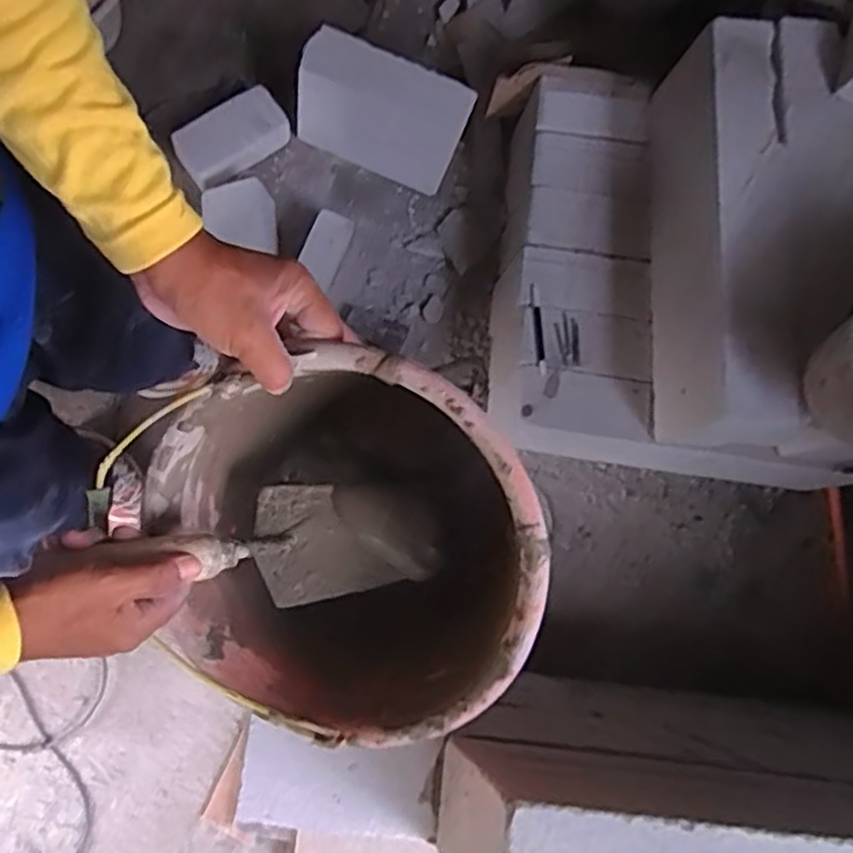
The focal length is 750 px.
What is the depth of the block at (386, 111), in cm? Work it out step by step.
Endpoints: (297, 73), (458, 143)
Real size ≈ 32.2 cm
Size in pixels = √((458 - 297)² + (143 - 73)²) = 176 px
Depth = focal length × real size / size in pixels = 750 × 32.2 / 176 = 137.2 cm
